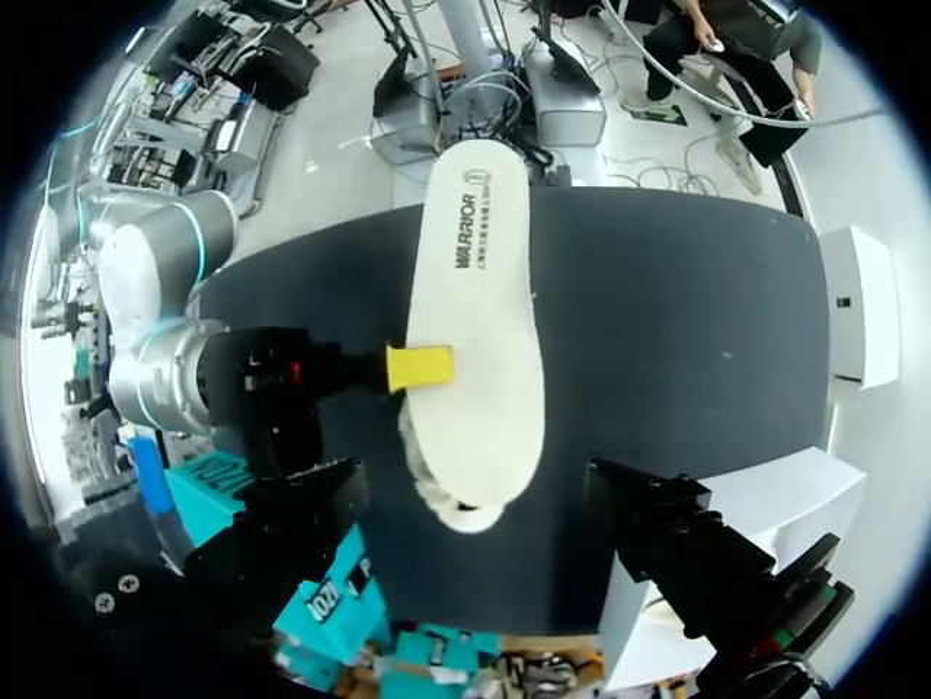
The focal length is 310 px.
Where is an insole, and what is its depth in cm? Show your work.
Position in the image: (473, 306)
Endpoints: (407, 325), (534, 323)
Size in pixels = √((534 − 407)² + (325 − 323)²) = 127 px
Physical size ≈ 7.5 cm
Depth = focal length × physical size / size in pixels = 310 × 7.5 / 127 = 18.3 cm
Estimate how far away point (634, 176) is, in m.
0.914
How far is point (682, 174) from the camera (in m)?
0.863
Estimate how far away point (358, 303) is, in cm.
37.5
